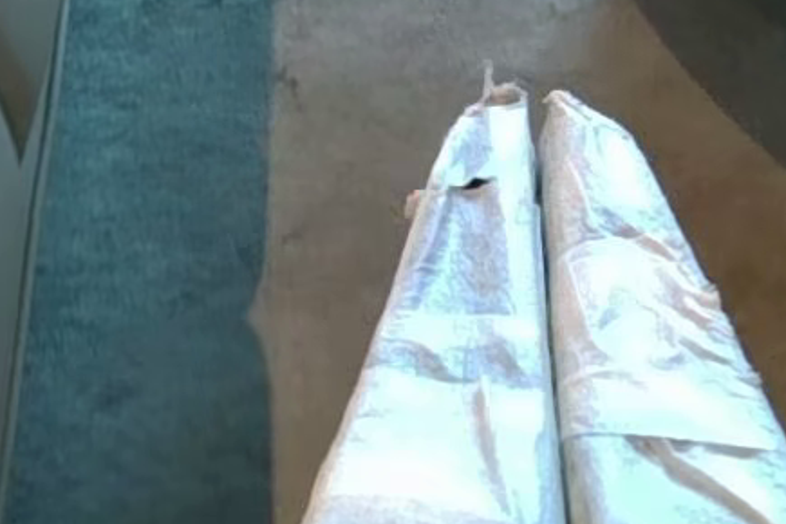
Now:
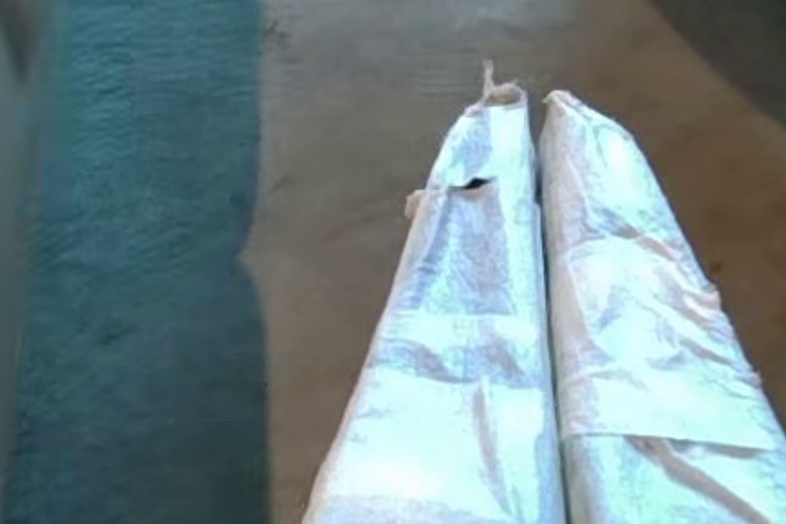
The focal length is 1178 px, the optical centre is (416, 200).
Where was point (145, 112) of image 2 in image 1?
[150, 162]
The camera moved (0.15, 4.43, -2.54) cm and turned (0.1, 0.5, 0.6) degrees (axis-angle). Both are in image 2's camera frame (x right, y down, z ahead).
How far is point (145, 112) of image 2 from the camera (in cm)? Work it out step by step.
Match in image 1: (150, 162)
Lens distortion: small
Without the rotation = (150, 162) rotated by (-0.1, -0.5, -0.6) degrees = (139, 167)
Parallax in y = 167 − 112 = 55 px
Pixels from centre = 167 − 200 = -33 px
Depth = (focal length × move down − pixels from centre × move ahead) ÷ parallax = (1178 × 4.43 − (-33) × (-2.54)) ÷ 55 = (5218.54 − 83.82) ÷ 55 = 5134.72 ÷ 55 = 93.4 cm
